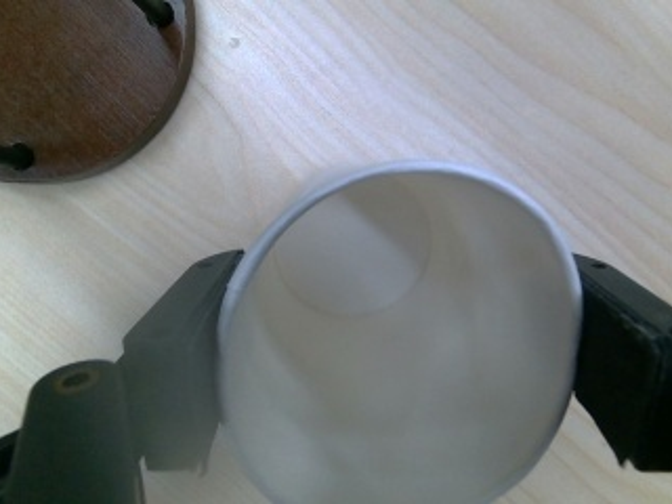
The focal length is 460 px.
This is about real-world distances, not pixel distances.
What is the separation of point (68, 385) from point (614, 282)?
9.0cm

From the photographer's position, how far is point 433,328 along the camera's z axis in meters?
0.13

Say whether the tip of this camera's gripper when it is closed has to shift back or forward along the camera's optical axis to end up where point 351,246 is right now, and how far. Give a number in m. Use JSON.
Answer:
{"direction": "forward", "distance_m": 0.048}

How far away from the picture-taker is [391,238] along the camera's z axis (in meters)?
0.16

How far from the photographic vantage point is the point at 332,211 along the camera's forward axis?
0.519 ft

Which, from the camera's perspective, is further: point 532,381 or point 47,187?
point 47,187

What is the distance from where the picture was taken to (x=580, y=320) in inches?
3.20

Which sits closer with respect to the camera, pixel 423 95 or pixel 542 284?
pixel 542 284

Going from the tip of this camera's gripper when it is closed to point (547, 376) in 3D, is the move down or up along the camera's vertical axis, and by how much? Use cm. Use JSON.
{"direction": "down", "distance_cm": 1.8}

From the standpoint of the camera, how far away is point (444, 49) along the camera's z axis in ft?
0.52

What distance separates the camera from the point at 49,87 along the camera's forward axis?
14.8 centimetres

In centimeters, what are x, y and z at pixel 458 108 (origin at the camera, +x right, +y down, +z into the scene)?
(4.4, -5.1, 16.1)

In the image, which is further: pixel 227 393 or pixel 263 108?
pixel 263 108

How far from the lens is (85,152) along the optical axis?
15.0 centimetres

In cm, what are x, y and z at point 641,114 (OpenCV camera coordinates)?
(11.3, -5.1, 16.2)

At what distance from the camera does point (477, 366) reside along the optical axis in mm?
101

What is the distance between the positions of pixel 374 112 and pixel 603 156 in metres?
0.09

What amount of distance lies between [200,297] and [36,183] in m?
0.12

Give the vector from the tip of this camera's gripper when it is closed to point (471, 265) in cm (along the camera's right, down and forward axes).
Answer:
(2.1, -0.3, 0.3)

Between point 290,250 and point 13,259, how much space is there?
3.85 inches

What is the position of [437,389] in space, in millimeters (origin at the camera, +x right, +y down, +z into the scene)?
(24, 32, 105)

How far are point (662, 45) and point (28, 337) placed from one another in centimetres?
25.2

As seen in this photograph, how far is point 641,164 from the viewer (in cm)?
16.4

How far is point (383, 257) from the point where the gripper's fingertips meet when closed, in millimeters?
48
